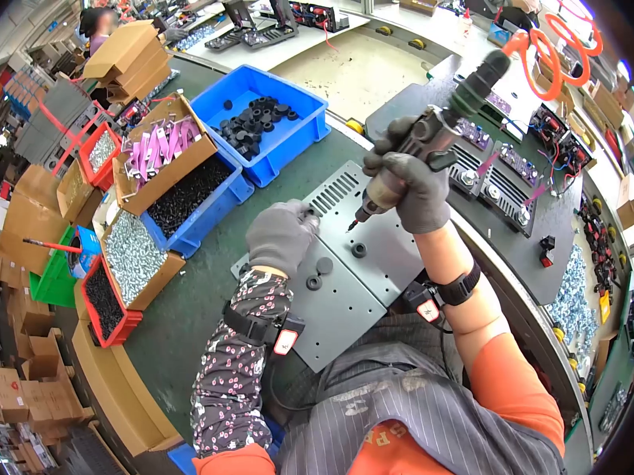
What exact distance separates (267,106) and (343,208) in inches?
12.58

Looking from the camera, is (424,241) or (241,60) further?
(241,60)

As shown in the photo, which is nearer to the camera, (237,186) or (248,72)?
(237,186)

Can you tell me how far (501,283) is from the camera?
0.389m

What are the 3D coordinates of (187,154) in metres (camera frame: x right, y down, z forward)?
(-0.222, -0.147, 0.366)

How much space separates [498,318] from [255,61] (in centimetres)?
92.5

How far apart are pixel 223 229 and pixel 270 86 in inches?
13.95

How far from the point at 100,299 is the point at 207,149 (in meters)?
0.441

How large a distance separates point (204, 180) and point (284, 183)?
16.3cm

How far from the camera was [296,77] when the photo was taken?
68.5cm

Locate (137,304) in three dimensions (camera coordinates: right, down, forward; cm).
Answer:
(-36.1, 13.6, 38.2)

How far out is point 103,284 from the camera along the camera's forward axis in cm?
40.4

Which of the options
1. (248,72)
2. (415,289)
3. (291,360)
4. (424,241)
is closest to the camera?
(424,241)

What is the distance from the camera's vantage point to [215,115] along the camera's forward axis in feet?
1.766

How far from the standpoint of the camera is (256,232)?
0.312 m

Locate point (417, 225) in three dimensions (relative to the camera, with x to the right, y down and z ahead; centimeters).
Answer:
(10.8, -1.4, 24.8)

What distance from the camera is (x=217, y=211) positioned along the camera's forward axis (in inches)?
16.40

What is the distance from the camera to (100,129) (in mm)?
474

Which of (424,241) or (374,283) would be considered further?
(374,283)

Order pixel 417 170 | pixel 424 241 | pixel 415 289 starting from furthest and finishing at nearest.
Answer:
pixel 415 289 > pixel 424 241 > pixel 417 170

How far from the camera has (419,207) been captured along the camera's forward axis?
22.8cm

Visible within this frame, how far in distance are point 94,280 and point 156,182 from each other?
32.7cm

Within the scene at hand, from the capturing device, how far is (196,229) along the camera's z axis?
0.400m
